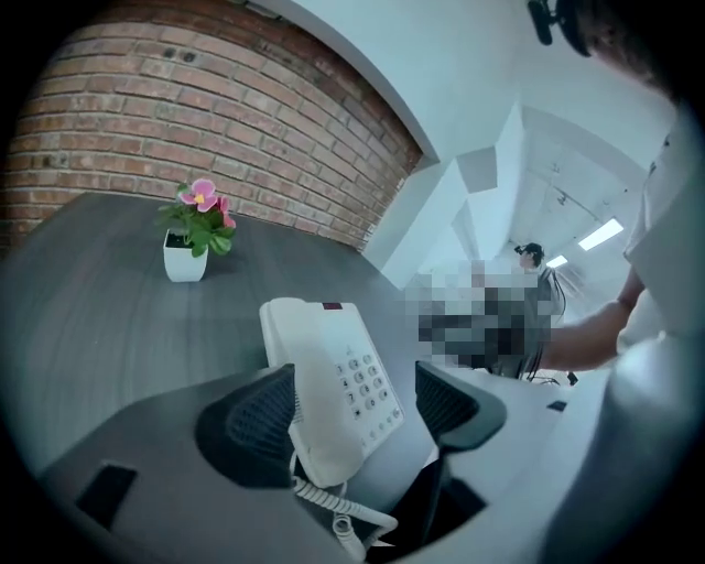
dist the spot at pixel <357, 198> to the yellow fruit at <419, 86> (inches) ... Not in view.
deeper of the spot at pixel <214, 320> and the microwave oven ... No microwave oven in view.
